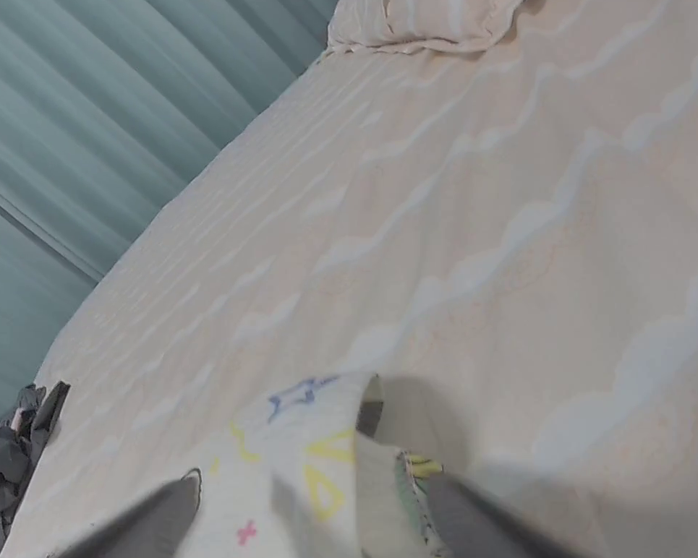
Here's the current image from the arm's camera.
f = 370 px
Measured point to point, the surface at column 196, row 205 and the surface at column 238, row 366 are 61.9 cm apart.
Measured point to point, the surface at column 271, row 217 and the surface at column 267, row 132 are 43.3 cm apart.
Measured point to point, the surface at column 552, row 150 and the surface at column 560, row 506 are 15.1 cm apart.
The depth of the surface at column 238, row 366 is 22.5 cm.
